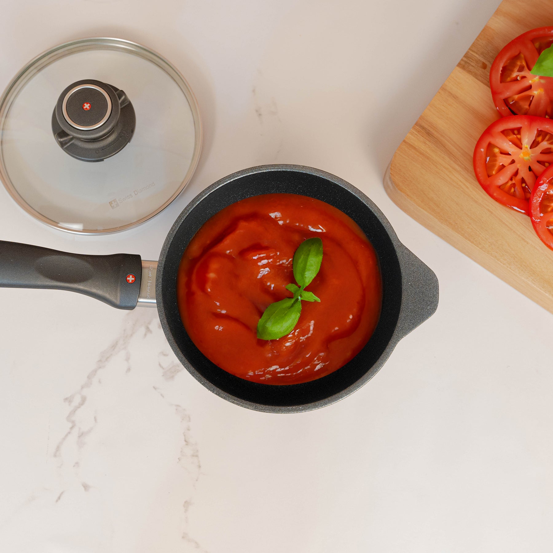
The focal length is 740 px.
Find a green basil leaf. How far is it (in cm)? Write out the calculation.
Pixel: (307, 261)
Edge pixels: (300, 286), (314, 238)
Apparent size = √((314 - 300)² + (286 - 238)²) = 50 px
Physical size ≈ 3.6 cm
Distance from the camera = focal length × physical size / apparent size = 740 × 3.6 / 50 = 53.3 cm
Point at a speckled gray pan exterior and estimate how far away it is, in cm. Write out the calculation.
Pixel: (395, 273)
Edge pixels: (158, 271), (437, 306)
Apparent size = √((437 - 158)² + (306 - 271)²) = 281 px
Physical size ≈ 21.9 cm
Distance from the camera = focal length × physical size / apparent size = 740 × 21.9 / 281 = 57.7 cm
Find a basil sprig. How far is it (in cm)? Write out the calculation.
Pixel: (292, 306)
Edge pixels: (269, 339), (320, 239)
Apparent size = √((320 - 269)² + (339 - 239)²) = 112 px
Physical size ≈ 8.1 cm
Distance from the camera = focal length × physical size / apparent size = 740 × 8.1 / 112 = 53.5 cm
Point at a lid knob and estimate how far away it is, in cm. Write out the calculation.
Pixel: (93, 120)
Edge pixels: (52, 121), (135, 120)
Apparent size = √((135 - 52)² + (121 - 120)²) = 83 px
Physical size ≈ 6.4 cm
Distance from the camera = focal length × physical size / apparent size = 740 × 6.4 / 83 = 57.1 cm
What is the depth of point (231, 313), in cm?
56.1
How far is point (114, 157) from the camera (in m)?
0.617
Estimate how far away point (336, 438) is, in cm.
65.7
